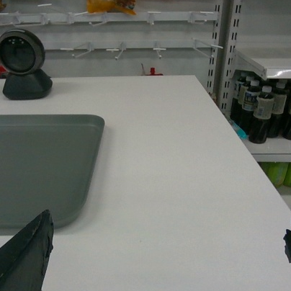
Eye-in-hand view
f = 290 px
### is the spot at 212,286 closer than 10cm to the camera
No.

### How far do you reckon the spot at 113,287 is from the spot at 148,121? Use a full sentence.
The straight-line distance between the spot at 113,287 and the spot at 148,121 is 328mm.

